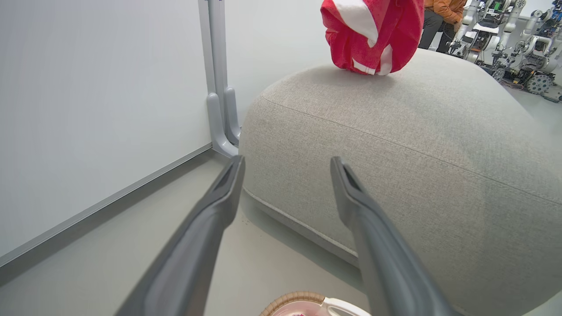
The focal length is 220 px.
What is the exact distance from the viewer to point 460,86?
1.281 feet

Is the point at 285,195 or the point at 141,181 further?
the point at 141,181

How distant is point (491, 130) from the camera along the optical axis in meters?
0.297

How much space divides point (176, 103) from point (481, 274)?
26.57 inches

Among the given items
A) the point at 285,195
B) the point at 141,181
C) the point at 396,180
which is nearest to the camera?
the point at 396,180

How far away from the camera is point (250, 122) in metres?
0.407

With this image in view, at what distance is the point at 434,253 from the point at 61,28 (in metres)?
0.666

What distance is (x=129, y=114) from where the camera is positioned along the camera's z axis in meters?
0.464

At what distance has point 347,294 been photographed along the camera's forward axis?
1.300 ft

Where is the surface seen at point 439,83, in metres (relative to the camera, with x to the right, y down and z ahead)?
(0.294, -0.158, 0.392)

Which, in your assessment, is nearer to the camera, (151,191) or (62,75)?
(62,75)

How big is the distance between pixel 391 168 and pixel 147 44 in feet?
1.718

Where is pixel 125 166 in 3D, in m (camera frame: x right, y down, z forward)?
(-0.372, -0.002, 0.504)

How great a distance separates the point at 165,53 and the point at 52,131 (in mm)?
268

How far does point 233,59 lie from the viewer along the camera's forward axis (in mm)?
649

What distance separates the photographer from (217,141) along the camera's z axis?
2.173 feet

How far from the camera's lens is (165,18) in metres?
0.446

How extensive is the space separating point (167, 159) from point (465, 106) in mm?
665

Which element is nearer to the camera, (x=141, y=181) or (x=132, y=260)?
(x=132, y=260)

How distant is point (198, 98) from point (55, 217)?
415 millimetres

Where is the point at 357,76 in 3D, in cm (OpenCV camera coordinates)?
(14.5, -17.5, 41.2)

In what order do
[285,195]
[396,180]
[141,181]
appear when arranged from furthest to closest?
[141,181]
[285,195]
[396,180]

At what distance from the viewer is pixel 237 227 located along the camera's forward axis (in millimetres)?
500
